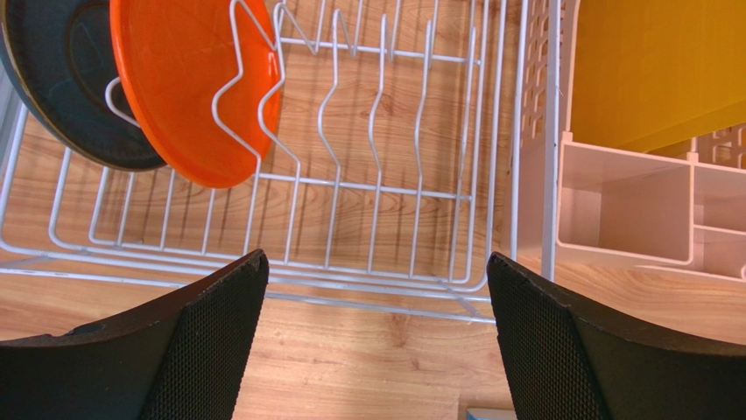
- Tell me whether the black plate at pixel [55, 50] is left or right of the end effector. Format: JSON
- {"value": "left"}
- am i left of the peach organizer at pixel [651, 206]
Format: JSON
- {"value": true}
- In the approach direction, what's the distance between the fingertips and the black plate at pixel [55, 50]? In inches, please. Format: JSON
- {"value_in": 4.5}
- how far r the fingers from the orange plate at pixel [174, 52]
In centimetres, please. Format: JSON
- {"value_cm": 16.3}
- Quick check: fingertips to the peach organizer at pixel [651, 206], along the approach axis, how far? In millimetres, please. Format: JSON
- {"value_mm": 87}
